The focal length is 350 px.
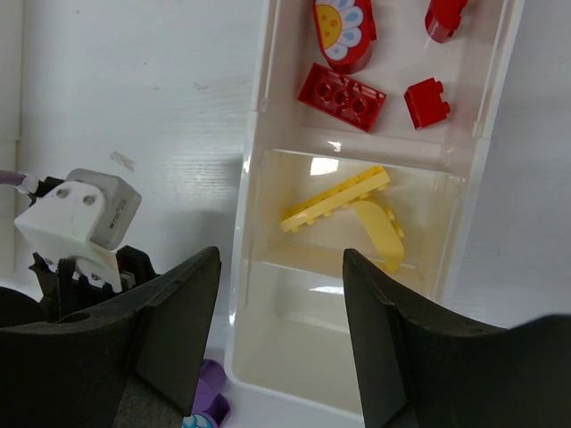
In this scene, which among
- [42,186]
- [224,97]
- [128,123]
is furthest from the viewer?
[128,123]

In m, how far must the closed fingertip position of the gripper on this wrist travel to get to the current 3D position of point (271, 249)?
0.145

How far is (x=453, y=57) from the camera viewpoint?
27.2cm

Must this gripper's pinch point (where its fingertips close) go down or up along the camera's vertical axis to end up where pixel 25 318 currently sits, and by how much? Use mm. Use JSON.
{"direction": "down", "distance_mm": 30}

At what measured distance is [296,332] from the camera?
32.3 centimetres

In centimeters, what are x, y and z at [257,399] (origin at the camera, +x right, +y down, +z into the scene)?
(-3.8, 19.8, 36.5)

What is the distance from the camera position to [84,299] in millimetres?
232

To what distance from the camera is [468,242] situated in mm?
292

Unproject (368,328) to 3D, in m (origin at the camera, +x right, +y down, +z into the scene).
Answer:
(0.021, 0.033, 0.099)

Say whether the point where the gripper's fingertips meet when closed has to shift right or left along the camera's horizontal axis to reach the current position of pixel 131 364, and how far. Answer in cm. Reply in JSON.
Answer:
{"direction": "left", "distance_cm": 2.7}

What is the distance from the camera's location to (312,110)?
30.2cm

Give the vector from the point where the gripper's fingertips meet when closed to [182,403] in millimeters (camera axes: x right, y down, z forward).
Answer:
(-27, 38, -46)

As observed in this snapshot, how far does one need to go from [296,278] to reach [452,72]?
0.722 feet

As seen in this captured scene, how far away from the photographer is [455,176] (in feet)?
0.746

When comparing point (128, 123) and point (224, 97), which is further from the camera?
point (128, 123)

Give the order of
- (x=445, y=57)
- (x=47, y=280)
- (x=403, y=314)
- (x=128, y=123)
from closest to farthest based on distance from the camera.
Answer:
(x=403, y=314), (x=47, y=280), (x=445, y=57), (x=128, y=123)

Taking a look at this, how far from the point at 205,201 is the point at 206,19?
0.169 meters

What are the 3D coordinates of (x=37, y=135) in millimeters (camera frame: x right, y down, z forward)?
(-284, -84, 383)

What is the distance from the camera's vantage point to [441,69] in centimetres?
27.6

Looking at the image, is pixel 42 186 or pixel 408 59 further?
pixel 408 59

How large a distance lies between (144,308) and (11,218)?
0.431m

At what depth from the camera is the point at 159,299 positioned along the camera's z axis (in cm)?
8.9

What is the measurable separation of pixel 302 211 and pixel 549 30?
0.228m

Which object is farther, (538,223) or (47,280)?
(538,223)

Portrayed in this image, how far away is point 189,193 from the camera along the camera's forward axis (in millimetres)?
348

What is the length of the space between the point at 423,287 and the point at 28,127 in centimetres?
43.5

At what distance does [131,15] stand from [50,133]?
0.157 m
